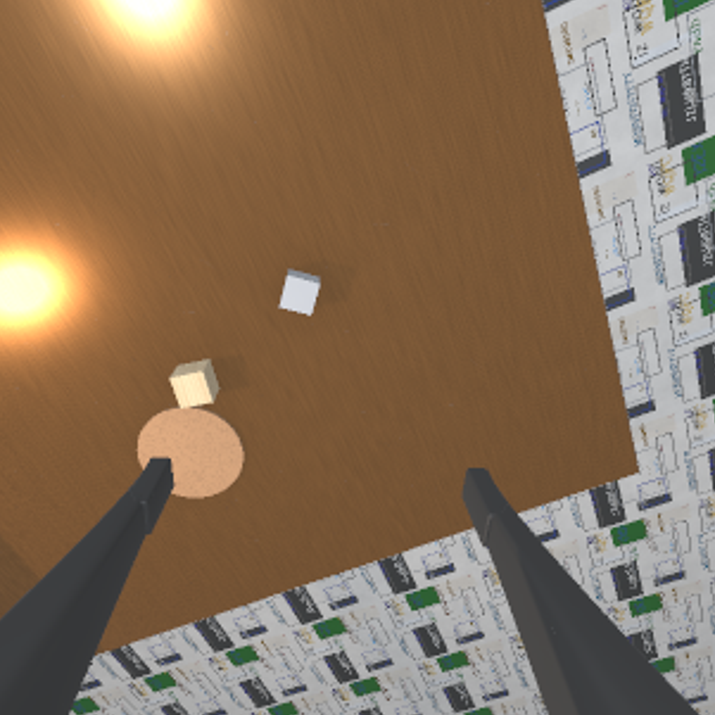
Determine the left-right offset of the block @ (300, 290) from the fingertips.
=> 1.8 centimetres to the left
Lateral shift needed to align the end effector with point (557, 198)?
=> 18.5 centimetres to the right
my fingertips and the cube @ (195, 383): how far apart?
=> around 26.3 centimetres
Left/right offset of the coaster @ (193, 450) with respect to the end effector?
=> 12.5 centimetres to the left
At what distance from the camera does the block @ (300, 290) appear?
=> around 36.7 centimetres
